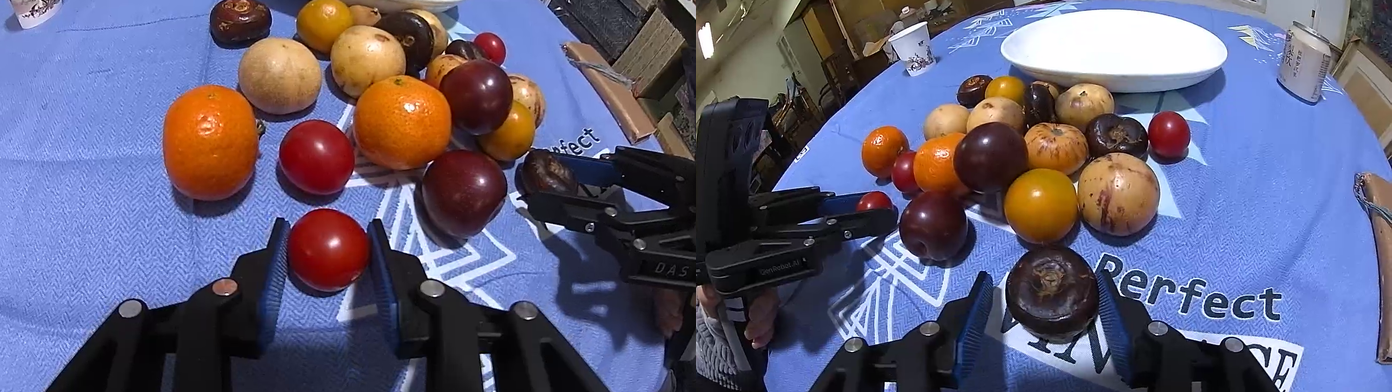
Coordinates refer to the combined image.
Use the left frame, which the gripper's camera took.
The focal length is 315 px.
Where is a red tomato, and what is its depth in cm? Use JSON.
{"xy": [329, 248], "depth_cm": 10.0}
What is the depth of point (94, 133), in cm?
13.8
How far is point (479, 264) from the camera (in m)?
0.130
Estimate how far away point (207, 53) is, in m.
0.186
